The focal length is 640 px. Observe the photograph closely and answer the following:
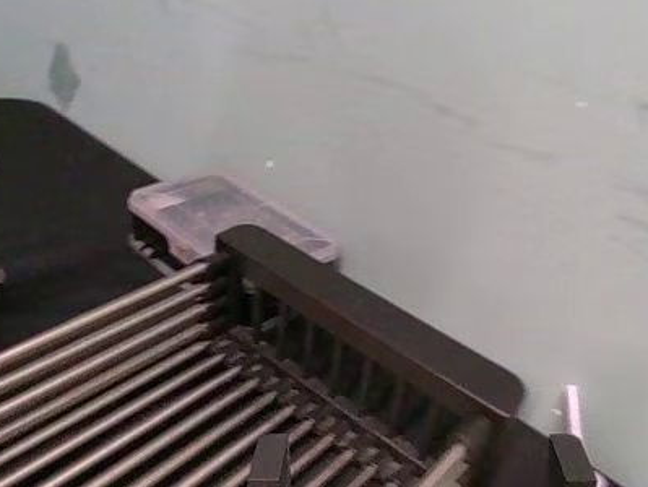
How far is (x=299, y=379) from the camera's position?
15.87 inches

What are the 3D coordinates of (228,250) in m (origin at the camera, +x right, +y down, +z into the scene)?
(-0.058, 0.005, 0.407)

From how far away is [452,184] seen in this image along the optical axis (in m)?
0.41

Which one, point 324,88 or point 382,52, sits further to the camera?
point 324,88

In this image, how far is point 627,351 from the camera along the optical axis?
1.167 ft

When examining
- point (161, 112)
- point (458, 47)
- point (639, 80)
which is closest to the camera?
point (639, 80)

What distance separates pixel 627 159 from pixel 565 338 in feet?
0.40

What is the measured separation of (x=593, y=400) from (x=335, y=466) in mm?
166

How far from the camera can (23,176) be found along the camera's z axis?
0.64 m

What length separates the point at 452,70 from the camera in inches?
15.02

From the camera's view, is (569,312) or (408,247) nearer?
(569,312)

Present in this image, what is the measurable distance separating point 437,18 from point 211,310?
0.23 m

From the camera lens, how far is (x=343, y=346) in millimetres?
370

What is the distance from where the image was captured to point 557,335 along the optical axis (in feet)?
1.27

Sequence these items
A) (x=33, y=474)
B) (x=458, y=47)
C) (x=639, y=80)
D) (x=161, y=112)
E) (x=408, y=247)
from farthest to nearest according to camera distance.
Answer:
(x=161, y=112) → (x=408, y=247) → (x=458, y=47) → (x=33, y=474) → (x=639, y=80)

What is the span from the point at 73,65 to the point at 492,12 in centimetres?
50.7

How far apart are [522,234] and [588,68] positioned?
106mm

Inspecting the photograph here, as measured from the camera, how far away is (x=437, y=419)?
33.5 centimetres

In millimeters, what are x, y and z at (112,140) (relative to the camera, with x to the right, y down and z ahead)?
(-221, -109, 708)

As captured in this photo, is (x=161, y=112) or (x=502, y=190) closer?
(x=502, y=190)

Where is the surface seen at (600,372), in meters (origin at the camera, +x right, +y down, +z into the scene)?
(0.169, 0.079, 0.373)

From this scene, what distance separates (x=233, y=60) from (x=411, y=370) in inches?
12.19

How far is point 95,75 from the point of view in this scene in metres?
0.69
